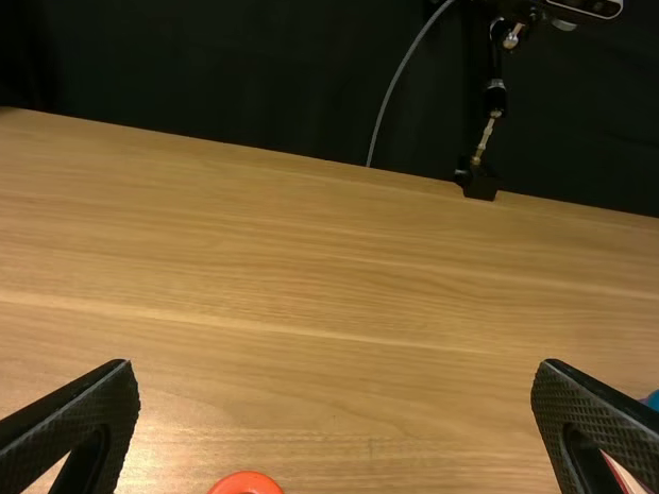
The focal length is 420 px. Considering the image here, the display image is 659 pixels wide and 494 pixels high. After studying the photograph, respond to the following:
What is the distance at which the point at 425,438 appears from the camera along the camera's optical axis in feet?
0.851

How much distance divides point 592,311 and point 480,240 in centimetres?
13.7

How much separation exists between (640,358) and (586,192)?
466 millimetres

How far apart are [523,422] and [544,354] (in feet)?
0.275

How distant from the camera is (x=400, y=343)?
0.325 meters

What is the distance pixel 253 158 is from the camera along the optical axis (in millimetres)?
566

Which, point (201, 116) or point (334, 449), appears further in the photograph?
point (201, 116)

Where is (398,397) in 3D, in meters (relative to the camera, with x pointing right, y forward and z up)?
(0.046, 0.281, -0.102)

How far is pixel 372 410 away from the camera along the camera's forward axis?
0.269 m

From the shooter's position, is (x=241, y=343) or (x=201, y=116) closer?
(x=241, y=343)

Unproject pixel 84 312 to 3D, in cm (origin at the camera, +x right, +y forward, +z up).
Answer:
(-17.2, 29.0, -4.6)

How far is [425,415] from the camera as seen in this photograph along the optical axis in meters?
0.273

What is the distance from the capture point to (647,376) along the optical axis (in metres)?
0.349

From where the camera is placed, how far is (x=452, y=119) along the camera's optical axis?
25.44 inches

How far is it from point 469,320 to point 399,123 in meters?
0.381

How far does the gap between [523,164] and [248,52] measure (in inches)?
19.11

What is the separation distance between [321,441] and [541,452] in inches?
5.68

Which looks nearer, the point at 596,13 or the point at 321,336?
the point at 321,336

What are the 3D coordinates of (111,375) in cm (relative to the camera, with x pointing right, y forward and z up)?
(-3.9, 7.5, -2.3)

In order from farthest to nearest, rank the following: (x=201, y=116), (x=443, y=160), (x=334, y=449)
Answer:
(x=443, y=160) → (x=201, y=116) → (x=334, y=449)

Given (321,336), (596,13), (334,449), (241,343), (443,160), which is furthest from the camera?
(443,160)

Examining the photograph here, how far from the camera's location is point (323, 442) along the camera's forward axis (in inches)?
9.62

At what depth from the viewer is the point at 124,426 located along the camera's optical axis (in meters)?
0.077
